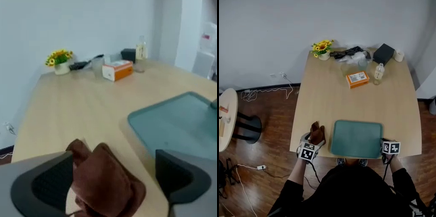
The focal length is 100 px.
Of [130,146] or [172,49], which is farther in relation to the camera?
[172,49]

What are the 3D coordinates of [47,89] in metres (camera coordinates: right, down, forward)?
(-0.328, -0.098, 0.503)

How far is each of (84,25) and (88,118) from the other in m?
0.787

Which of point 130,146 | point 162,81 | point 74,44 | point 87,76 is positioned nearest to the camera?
point 130,146

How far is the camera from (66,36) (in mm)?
659

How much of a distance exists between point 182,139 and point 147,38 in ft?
3.789

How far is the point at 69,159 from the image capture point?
0.078m

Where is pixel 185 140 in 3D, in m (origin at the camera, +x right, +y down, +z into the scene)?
(0.187, 0.081, 0.206)

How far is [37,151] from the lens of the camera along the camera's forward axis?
8.71 inches

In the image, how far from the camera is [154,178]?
0.158m

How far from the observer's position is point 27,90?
2.428 feet

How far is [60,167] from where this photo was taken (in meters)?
0.065

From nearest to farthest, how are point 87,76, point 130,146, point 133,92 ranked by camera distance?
point 130,146, point 133,92, point 87,76

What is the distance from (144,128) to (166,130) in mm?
60

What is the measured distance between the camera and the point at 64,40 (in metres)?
0.674

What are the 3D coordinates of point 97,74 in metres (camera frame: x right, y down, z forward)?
(-0.064, -0.194, 0.566)

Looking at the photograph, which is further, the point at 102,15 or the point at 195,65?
the point at 195,65

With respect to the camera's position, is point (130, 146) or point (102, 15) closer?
point (130, 146)

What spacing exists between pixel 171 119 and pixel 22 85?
1018 millimetres

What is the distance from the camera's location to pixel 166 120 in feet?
0.869

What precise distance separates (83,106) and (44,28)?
28.33 inches

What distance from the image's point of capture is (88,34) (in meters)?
0.714

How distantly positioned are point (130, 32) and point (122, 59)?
361 millimetres
